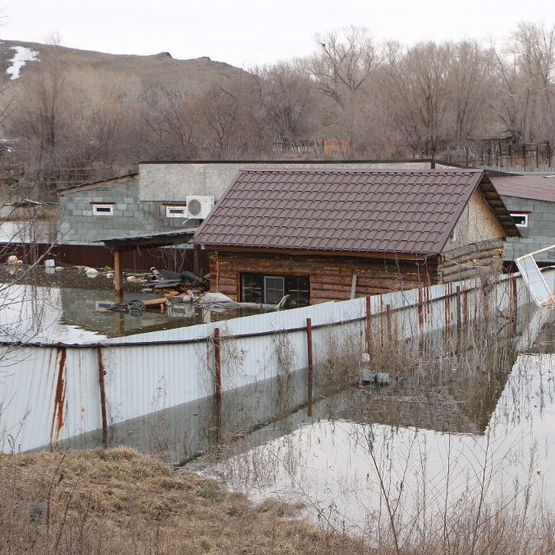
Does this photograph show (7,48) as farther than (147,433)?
No

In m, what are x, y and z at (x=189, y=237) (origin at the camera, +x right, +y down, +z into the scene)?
(-2.68, -1.23, 27.17)

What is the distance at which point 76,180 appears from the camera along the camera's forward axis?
211ft

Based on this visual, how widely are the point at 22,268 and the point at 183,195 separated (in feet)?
84.9

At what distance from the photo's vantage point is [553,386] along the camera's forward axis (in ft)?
50.6

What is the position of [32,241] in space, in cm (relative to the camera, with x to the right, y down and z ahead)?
(-249, -36, 897)

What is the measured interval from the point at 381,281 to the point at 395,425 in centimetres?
775

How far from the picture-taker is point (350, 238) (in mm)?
20661

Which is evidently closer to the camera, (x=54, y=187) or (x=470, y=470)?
(x=470, y=470)

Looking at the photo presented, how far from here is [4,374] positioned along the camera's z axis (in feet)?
36.5

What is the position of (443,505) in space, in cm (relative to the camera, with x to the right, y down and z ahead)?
(179, 245, 965)

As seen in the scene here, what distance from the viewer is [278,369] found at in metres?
15.8

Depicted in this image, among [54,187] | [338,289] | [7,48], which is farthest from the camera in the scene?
[54,187]

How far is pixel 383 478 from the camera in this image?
34.6ft

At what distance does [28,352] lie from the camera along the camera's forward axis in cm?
1155

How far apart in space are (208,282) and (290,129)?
170ft

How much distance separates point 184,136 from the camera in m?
69.4

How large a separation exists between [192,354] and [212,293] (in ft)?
26.9

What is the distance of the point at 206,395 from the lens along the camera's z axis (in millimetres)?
14295

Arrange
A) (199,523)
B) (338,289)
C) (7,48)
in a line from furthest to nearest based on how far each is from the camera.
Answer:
(338,289)
(199,523)
(7,48)

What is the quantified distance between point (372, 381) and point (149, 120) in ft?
209

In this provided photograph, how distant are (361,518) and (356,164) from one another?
2365 cm
